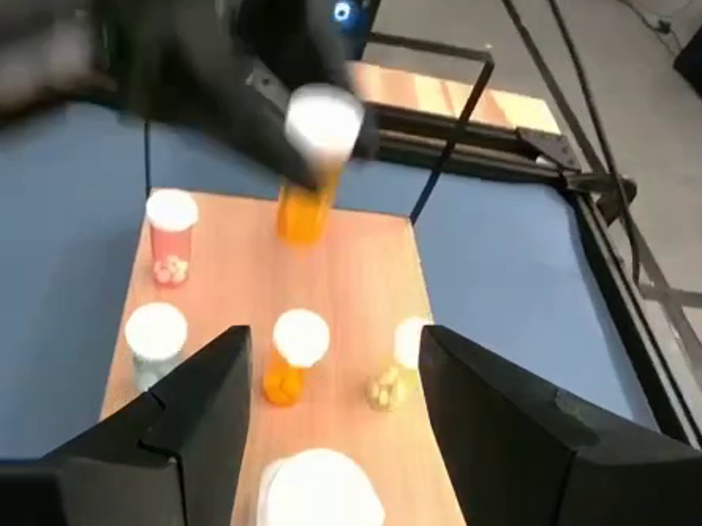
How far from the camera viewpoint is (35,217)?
14.40 inches

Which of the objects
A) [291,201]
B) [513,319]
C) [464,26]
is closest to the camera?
[291,201]

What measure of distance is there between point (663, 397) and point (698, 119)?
2883 mm

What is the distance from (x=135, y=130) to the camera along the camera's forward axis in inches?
17.84

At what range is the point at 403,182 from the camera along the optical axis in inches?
19.78

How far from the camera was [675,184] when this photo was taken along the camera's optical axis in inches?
89.42

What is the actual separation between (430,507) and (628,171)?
2320 mm

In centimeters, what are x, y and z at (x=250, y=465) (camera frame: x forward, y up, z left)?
(25.4, -10.2, 5.1)

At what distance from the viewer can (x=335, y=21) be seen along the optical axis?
19.4 cm

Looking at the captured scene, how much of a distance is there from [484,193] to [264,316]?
0.967 ft

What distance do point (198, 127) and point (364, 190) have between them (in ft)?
0.998

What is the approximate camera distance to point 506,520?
3.04 inches

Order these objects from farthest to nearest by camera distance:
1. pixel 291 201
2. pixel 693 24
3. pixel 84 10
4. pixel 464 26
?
1. pixel 693 24
2. pixel 464 26
3. pixel 291 201
4. pixel 84 10

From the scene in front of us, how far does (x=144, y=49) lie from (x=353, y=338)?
8.36 inches

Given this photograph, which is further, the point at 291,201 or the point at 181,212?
the point at 181,212

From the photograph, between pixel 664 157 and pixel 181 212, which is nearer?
pixel 181 212

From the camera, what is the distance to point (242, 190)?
441 mm

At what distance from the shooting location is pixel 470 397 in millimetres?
86

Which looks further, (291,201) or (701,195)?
(701,195)

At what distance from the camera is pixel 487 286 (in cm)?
44.0

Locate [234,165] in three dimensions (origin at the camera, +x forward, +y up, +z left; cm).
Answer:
(45.9, 8.9, 10.6)

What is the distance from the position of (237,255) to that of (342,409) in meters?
0.123

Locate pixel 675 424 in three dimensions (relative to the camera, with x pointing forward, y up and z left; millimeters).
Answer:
(385, -114, -228)
